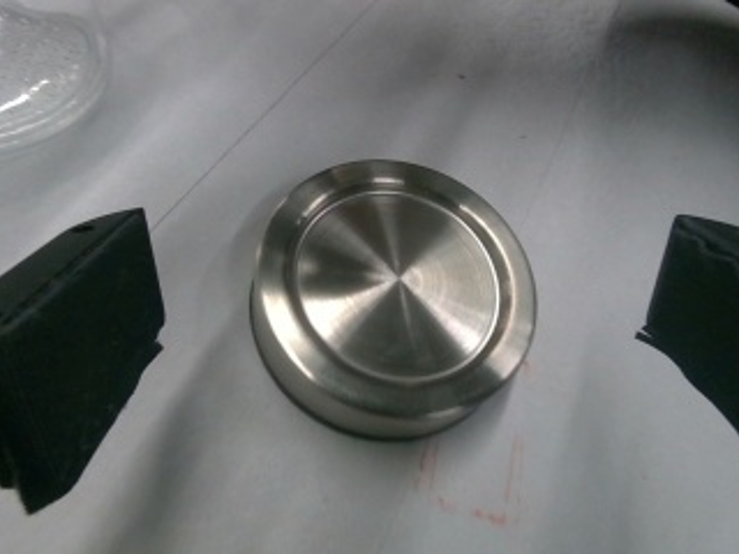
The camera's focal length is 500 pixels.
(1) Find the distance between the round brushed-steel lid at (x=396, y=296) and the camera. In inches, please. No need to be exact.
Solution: The round brushed-steel lid at (x=396, y=296) sits about 5 inches away.
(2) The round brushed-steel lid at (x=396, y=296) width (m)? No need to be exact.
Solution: Approximately 0.07 metres.
